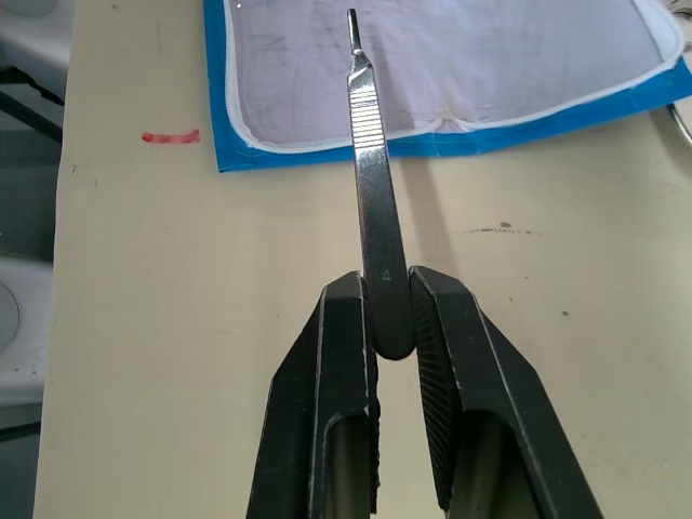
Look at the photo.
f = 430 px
### What's the depth of the thin silvery scalpel handle at pixel 372,195 in this frame?
Estimated at 10.9 cm.

### As seen in the photo, which lies farther from the camera: the point at 189,182 or the point at 368,340?
The point at 189,182 sits farther back.

### Give the 3D distance separating the thin silvery scalpel handle at pixel 372,195 and the point at 531,204.
Straight line: 9.0 cm.

### Based on this photo, what's the distance between the point at 653,412 and the point at 368,340?
Around 14.1 cm, point to point.

